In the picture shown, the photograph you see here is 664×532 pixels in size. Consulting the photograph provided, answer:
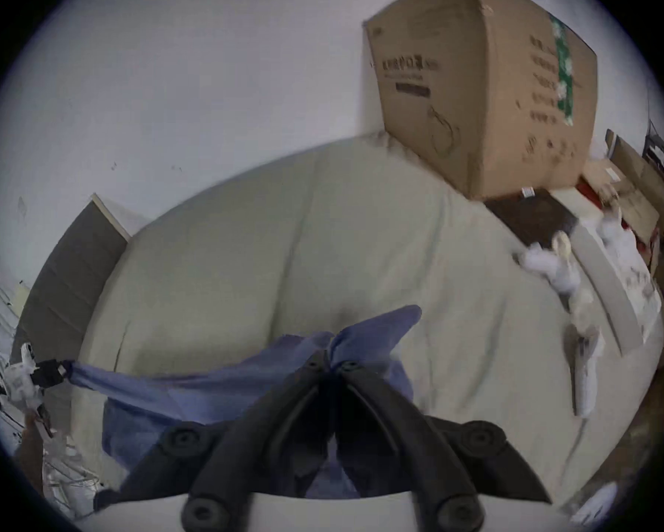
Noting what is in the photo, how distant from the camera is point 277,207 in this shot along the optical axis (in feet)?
1.69

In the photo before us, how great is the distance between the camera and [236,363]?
27.0 cm

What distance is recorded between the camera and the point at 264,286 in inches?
14.01

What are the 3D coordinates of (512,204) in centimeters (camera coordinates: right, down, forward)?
(40.8, -13.8, 35.0)

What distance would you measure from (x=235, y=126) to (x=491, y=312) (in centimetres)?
98.5

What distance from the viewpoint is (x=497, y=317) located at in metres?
0.23

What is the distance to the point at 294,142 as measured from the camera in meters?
0.78

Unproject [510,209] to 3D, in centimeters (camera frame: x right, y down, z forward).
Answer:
(39.3, -12.4, 34.2)

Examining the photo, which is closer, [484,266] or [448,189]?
[484,266]

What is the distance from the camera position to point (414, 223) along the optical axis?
1.223ft

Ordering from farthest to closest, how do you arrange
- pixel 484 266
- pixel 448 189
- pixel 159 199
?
pixel 159 199
pixel 448 189
pixel 484 266

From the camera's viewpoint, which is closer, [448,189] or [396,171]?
[448,189]

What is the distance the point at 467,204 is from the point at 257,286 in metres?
0.45

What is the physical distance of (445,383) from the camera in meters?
0.20

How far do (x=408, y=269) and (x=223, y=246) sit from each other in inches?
16.42

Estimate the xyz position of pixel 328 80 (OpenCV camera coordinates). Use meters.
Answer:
(-0.010, -0.710, 0.601)

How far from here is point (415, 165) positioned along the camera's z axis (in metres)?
0.52

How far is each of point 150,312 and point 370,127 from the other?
3.344ft

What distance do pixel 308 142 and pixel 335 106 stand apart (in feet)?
0.63

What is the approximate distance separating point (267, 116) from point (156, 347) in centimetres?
85.3

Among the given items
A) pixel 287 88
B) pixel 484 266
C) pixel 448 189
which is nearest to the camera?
pixel 484 266

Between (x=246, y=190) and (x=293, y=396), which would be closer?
(x=293, y=396)

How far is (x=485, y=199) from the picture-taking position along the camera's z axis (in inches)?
14.95
